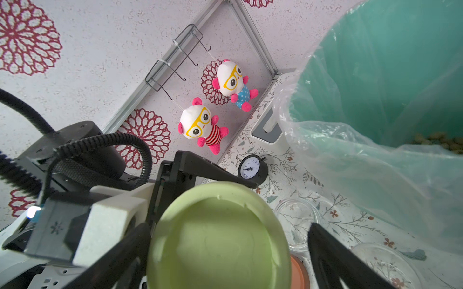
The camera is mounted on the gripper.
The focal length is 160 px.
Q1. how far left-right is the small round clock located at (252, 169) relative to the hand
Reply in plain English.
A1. 67 millimetres right to line up with the small round clock located at (252, 169).

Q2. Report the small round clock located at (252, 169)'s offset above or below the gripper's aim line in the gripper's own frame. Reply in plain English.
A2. In the end effector's frame, the vertical correction needed to align with the small round clock located at (252, 169) is 203 millimetres down.

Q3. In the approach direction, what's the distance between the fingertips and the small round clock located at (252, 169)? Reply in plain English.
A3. About 344 millimetres along the axis.

